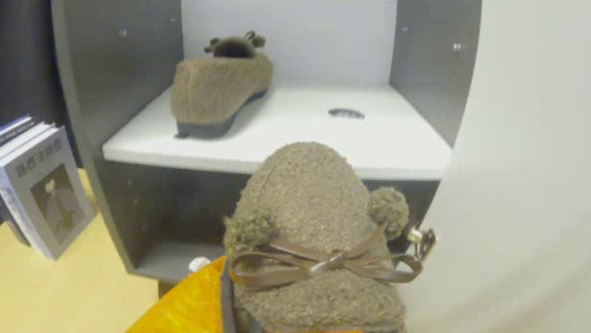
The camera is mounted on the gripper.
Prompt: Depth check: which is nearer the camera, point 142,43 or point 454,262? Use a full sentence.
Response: Of point 454,262 and point 142,43, the one nearer the lens is point 454,262.

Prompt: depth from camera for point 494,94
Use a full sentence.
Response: Point 494,94 appears at a camera distance of 8.0 in.

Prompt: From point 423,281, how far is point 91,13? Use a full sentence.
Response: The distance of point 423,281 from point 91,13 is about 17.1 in.

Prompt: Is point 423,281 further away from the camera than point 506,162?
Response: Yes

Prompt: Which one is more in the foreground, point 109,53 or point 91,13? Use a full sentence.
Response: In the depth comparison of point 109,53 and point 91,13, the closer one is point 91,13.

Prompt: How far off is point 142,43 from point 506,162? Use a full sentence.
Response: The actual distance between point 506,162 and point 142,43 is close to 15.5 in.

